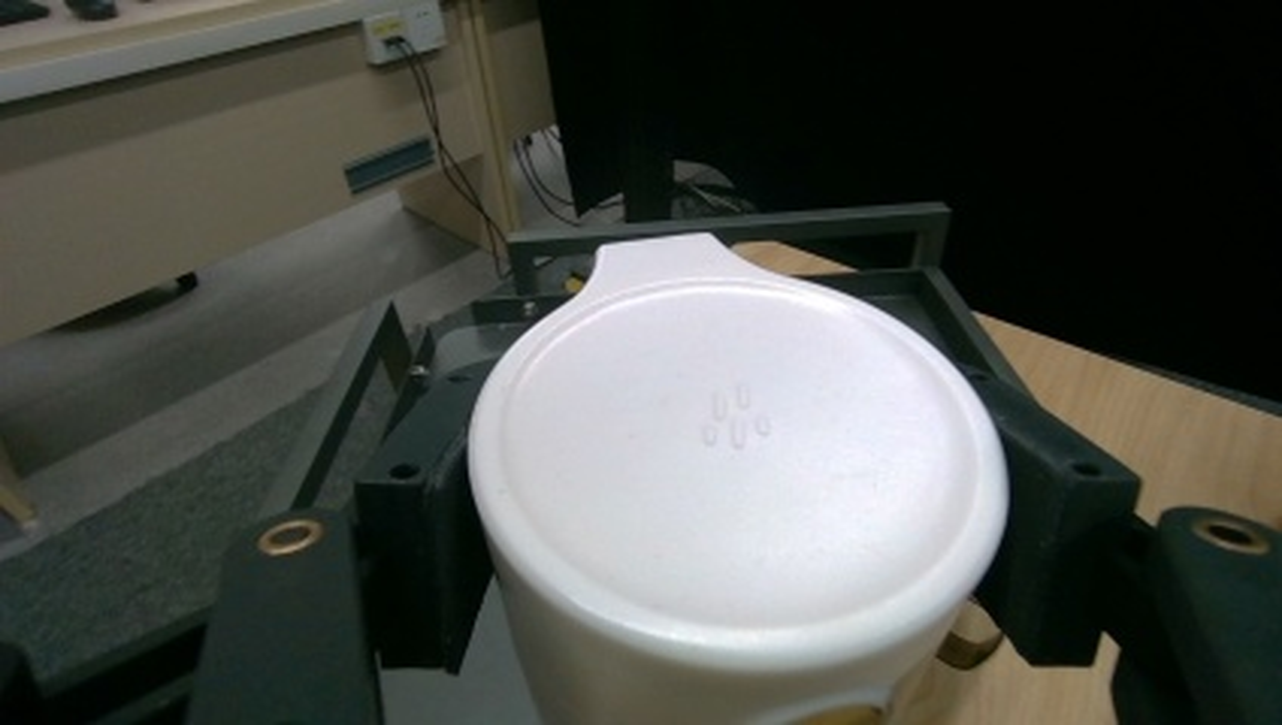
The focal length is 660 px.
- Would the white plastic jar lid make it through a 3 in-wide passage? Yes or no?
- yes
